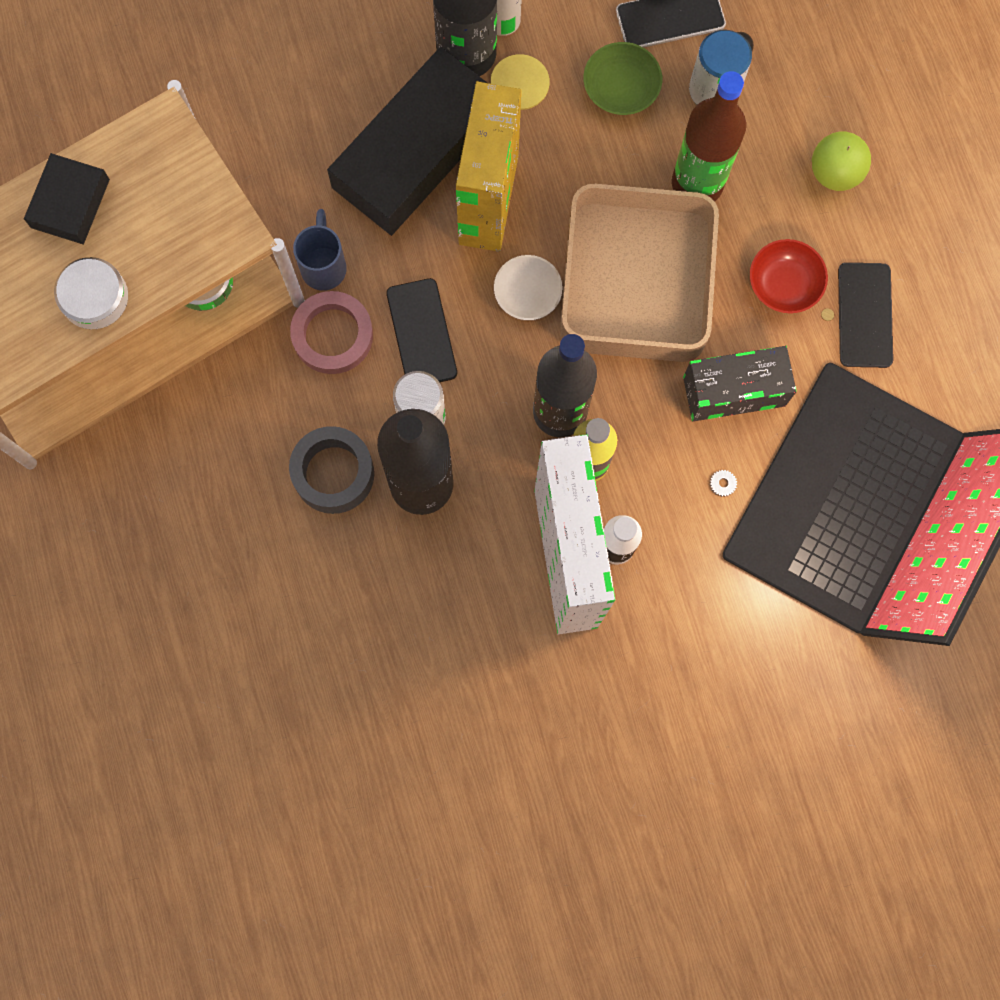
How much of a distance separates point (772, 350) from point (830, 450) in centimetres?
16.5

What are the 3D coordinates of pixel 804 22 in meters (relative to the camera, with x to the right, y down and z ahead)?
(0.448, -0.703, 2.184)

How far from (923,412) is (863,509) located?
0.539 feet

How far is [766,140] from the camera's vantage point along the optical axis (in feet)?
7.040

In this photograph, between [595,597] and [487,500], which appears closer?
[595,597]

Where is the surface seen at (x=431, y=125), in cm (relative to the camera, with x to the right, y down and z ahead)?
(-9.6, -52.4, 207.4)

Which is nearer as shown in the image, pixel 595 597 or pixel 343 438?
pixel 595 597

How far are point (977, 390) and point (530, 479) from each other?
2.096 feet

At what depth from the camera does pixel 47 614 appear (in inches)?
78.74

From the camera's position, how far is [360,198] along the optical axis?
206.3cm

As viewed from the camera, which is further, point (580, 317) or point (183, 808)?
point (580, 317)

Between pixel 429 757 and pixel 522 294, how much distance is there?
656mm

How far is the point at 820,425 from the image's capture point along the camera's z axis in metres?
2.049

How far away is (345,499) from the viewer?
1.986m

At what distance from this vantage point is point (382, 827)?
1948 millimetres

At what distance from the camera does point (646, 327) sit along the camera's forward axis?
2085 millimetres

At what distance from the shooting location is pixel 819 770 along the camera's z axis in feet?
6.453
